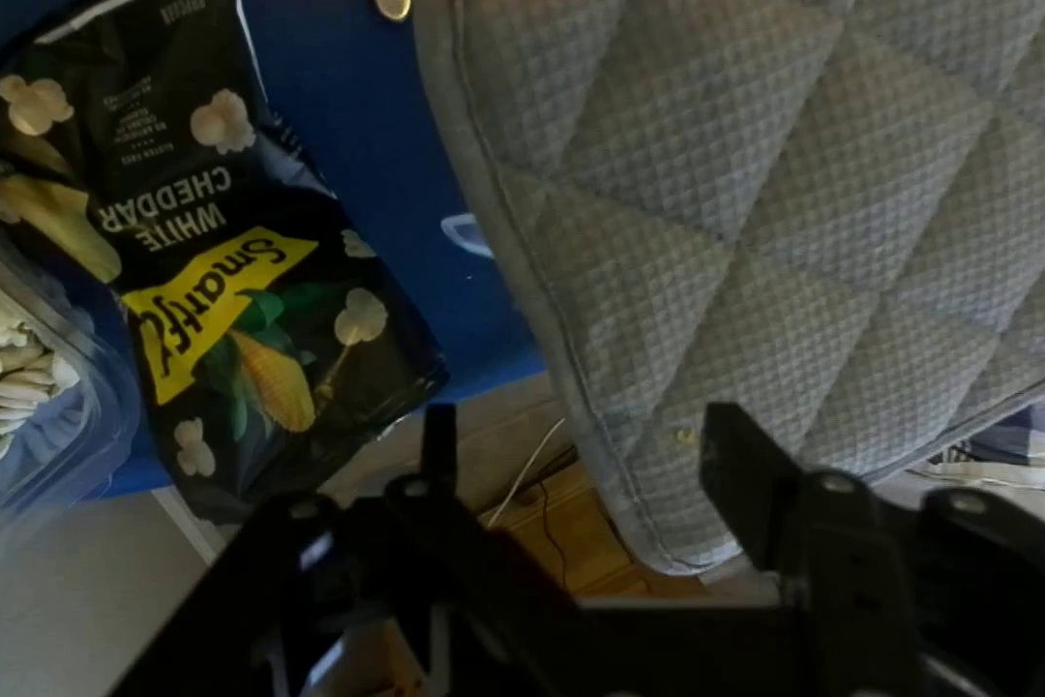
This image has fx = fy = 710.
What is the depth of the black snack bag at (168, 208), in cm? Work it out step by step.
True size ≈ 16.1 cm
Edge pixels: (38, 41), (357, 449)
Size in the image = sqrt((357 - 38)^2 + (449 - 41)^2) = 518 px
Depth = focal length * true size / size in the image = 710 * 16.1 / 518 = 22.1 cm
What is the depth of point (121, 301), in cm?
20.3
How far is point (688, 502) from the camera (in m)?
0.208
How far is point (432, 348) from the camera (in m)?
0.241
